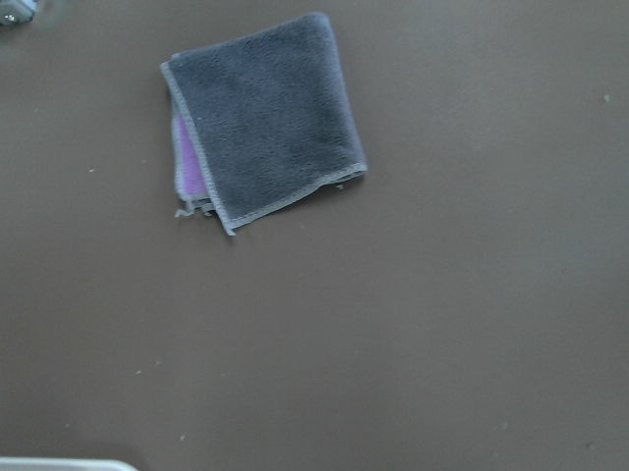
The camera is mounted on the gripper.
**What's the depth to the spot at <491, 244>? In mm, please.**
291 millimetres

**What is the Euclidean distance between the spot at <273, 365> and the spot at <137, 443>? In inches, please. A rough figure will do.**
4 inches

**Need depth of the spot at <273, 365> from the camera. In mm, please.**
300 millimetres

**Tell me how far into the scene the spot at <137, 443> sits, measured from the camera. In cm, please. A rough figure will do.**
30 centimetres

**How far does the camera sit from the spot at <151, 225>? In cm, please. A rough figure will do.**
33 centimetres

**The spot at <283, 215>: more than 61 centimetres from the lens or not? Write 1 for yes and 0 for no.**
0

